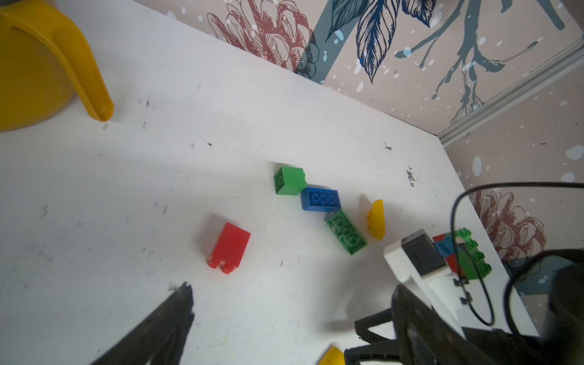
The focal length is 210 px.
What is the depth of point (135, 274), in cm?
20.4
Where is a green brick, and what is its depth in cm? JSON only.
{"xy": [349, 236], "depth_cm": 32.7}
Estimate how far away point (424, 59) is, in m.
0.552
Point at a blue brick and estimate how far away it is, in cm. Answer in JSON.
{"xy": [319, 199], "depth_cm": 33.4}
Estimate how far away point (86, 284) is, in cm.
18.5
